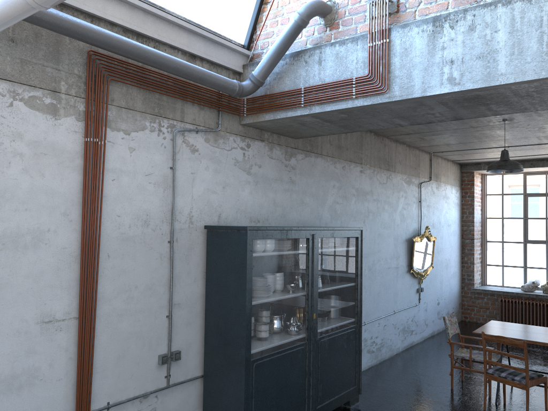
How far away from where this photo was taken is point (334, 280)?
19.0 ft

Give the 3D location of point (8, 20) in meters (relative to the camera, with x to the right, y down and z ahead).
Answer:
(-0.98, -0.68, 1.75)

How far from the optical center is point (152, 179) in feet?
14.2

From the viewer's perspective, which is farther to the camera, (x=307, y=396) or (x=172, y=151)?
(x=307, y=396)

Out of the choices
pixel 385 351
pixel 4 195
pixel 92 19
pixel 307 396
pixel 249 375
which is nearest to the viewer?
pixel 4 195

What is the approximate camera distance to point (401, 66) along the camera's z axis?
13.6 feet

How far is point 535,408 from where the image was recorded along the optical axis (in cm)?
613

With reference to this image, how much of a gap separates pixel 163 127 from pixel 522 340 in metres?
5.15

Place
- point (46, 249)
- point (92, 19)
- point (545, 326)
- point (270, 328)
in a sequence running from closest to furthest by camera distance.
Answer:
point (46, 249) → point (92, 19) → point (270, 328) → point (545, 326)

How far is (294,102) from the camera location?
4.81m

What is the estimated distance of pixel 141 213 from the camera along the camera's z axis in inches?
167

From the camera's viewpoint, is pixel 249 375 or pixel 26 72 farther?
pixel 249 375

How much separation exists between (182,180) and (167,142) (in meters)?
0.40

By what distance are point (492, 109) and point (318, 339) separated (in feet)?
10.0

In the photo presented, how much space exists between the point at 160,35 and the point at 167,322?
105 inches

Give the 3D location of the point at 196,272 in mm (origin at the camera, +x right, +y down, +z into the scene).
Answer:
(-775, 667, 4754)

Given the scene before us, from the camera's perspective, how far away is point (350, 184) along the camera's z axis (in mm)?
7301

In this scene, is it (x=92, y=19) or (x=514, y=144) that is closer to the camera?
(x=92, y=19)

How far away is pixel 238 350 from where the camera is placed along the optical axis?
14.6 ft

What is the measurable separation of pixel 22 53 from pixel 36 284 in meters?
1.69

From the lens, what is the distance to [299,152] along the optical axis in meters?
6.22

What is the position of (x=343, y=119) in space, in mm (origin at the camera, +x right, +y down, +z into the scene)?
(726, -899, 4936)

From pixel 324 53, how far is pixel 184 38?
1.36 meters
